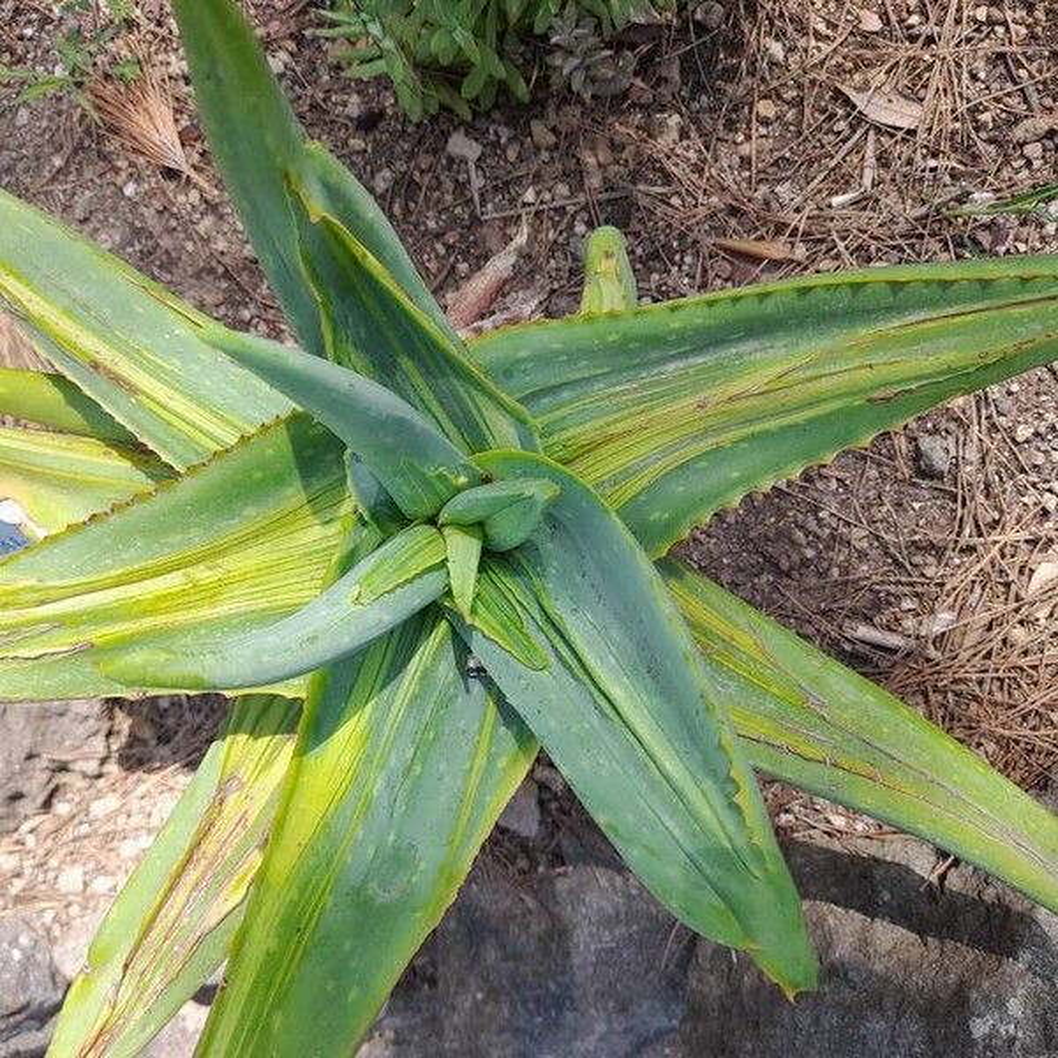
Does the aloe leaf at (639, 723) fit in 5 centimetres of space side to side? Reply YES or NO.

NO

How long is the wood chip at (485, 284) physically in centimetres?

around 9.1 centimetres

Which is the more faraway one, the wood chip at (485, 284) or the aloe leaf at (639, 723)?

the wood chip

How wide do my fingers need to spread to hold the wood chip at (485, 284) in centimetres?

around 2.4 centimetres

